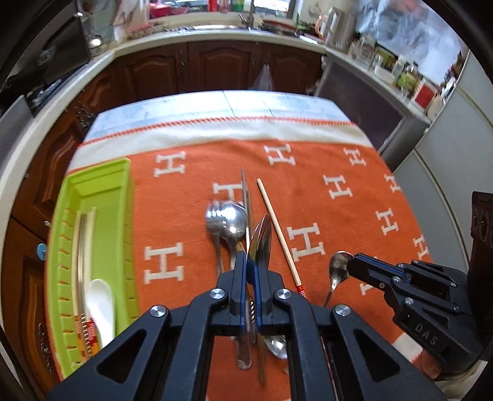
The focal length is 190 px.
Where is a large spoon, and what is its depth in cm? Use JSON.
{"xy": [233, 213], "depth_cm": 22.4}
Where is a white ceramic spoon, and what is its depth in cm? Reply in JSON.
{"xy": [100, 301], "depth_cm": 14.8}
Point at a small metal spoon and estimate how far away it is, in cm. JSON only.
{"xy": [338, 265], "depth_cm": 15.9}
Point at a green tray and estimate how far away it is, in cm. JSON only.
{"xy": [105, 185], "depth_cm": 22.1}
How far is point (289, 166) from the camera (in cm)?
28.9
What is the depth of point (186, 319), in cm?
6.3
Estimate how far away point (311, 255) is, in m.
0.219
